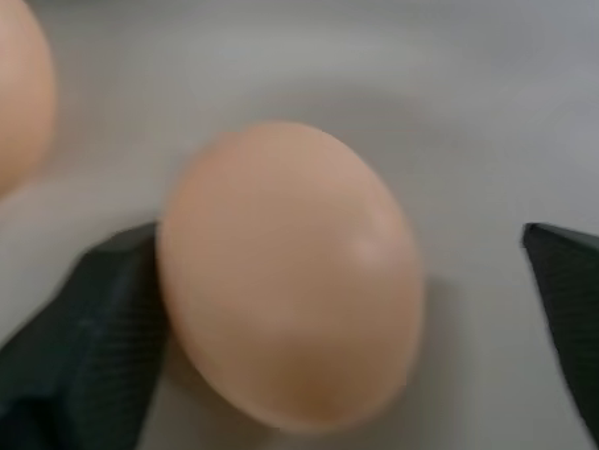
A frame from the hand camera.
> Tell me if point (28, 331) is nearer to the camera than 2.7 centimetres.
no
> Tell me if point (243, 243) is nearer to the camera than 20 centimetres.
yes
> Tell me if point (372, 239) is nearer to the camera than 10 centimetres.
yes
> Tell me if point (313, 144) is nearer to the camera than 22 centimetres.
yes
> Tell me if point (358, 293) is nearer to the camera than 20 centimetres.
yes
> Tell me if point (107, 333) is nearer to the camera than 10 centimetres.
yes
